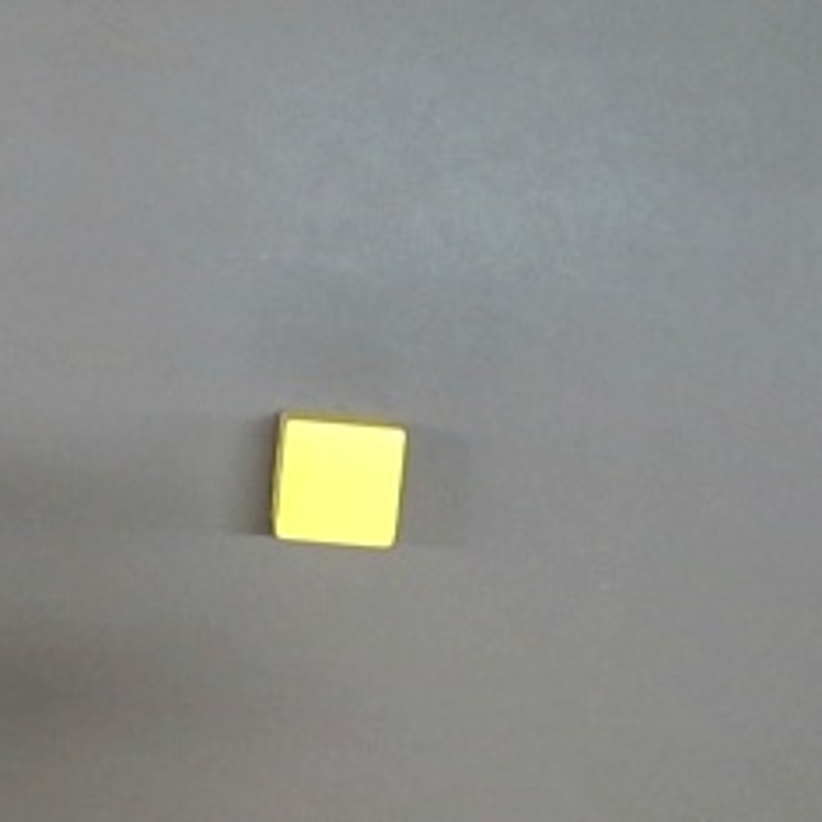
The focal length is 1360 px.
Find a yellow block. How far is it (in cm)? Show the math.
Position in the image: (337, 487)
Endpoints: (332, 544), (344, 422)
Apparent size = sqrt((344 - 332)**2 + (544 - 422)**2) = 123 px
Physical size ~ 5.0 cm
Depth = focal length * physical size / apparent size = 1360 * 5.0 / 123 = 55.3 cm
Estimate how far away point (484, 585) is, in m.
0.606
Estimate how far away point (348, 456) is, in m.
0.551
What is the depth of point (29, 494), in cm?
60.3
